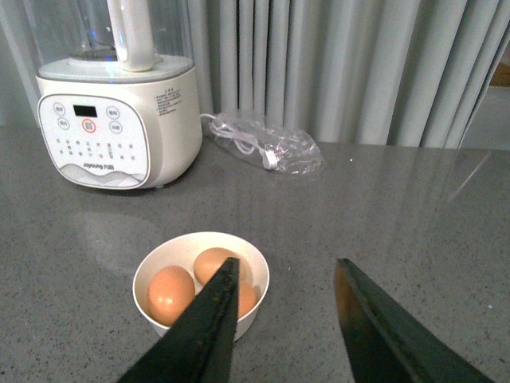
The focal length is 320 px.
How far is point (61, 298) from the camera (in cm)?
31.3
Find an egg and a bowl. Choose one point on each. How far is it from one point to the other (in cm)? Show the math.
Egg: at (170, 294), depth ≈ 27.1 cm
Bowl: at (179, 251), depth ≈ 32.2 cm
Gap in the image plane ≈ 2.8 cm
Depth gap = 32.2 − 27.1 = 5.1 cm
Total distance = √(gap in the image plane² + depth gap²) = √(2.8² + 5.1²) = 5.8 cm
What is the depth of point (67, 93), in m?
0.390
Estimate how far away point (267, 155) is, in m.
0.554
